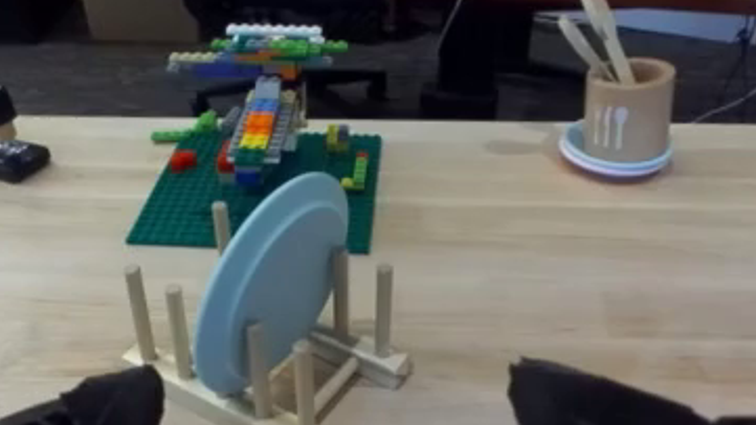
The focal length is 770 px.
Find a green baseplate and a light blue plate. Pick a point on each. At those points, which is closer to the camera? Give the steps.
Green baseplate: pixel (170, 225), depth ≈ 51.9 cm
Light blue plate: pixel (269, 287), depth ≈ 33.4 cm
Compare the depths: 33.4 < 51.9
Answer: light blue plate
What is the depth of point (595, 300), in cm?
45.2
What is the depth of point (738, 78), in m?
2.668
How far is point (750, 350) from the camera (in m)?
0.417
